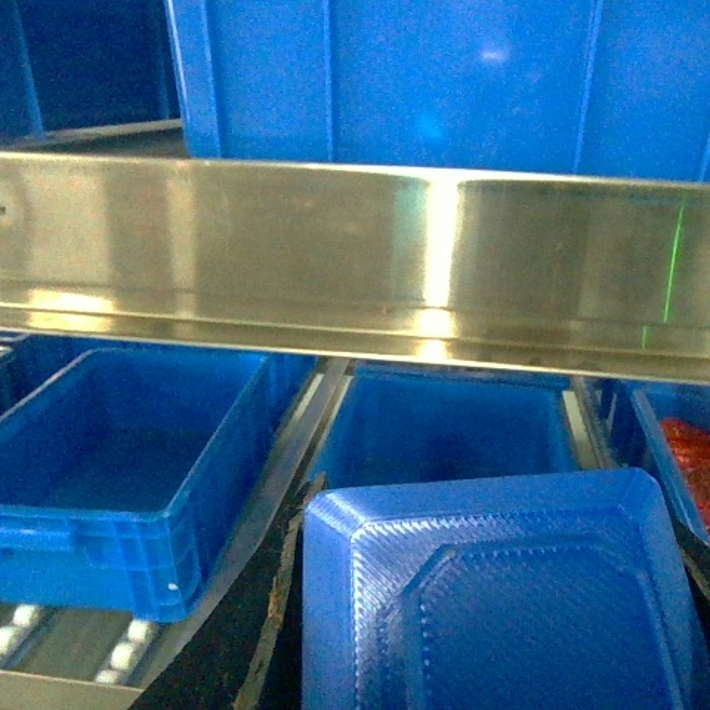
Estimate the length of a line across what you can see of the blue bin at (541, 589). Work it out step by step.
Physical span ~ 4.7 cm
Endpoints: (305, 589), (688, 589)
Span in the image = 688 - 305 = 383 px
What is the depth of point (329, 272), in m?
0.30
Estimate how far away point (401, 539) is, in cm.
6.8
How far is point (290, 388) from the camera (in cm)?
115.4
